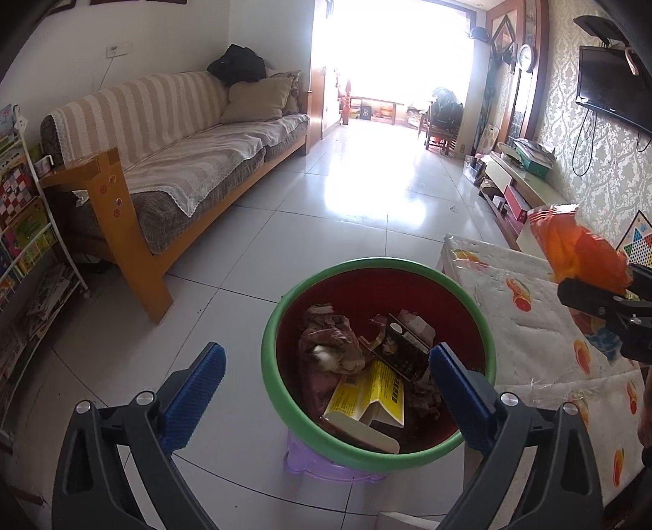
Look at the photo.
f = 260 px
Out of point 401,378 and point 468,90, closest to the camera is point 401,378.
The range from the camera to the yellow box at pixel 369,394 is 212 mm.
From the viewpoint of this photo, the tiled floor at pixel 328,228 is 1218 mm away.
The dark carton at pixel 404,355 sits 276 mm from the camera.
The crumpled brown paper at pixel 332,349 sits 268 mm from the camera.
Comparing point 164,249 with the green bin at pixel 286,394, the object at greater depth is point 164,249.
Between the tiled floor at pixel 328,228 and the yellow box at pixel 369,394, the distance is 1048 mm.
